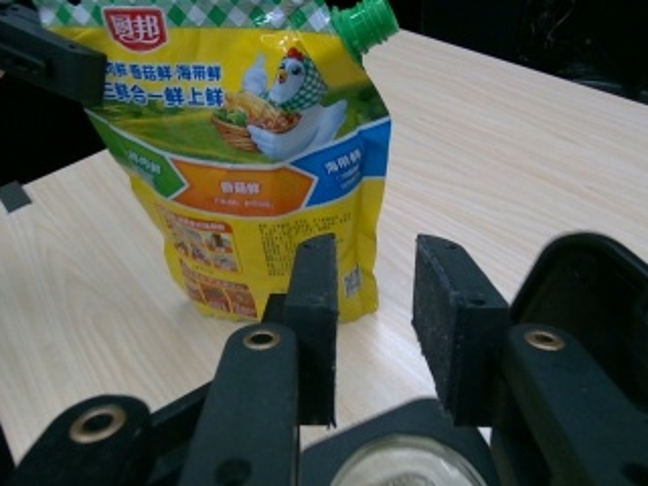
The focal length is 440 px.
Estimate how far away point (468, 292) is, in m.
0.080
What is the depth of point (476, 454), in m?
0.152
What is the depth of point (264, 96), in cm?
18.1
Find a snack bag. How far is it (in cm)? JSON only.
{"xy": [241, 120], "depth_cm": 19.1}
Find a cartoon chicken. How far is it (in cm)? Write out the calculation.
Location: (298, 90)
Edges: (285, 56), (303, 150)
Span in the image = sqrt((303 - 285)^2 + (150 - 56)^2) = 96 px
Physical span: about 4.0 cm
Distance = focal length * physical span / span in the image = 440 * 4.0 / 96 = 18.3 cm
